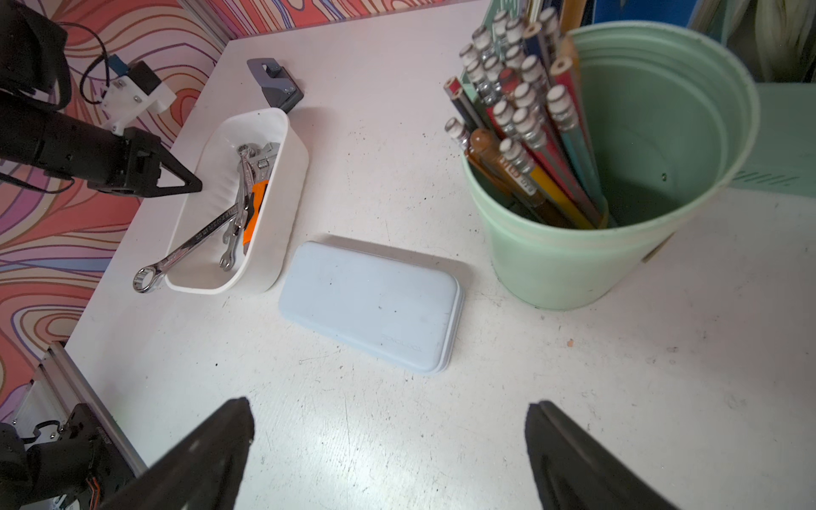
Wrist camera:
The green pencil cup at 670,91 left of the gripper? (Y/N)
N
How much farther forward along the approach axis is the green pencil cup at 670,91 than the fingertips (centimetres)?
9.4 cm
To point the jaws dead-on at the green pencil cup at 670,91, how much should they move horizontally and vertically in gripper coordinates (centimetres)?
13.0 cm right, 9.2 cm up
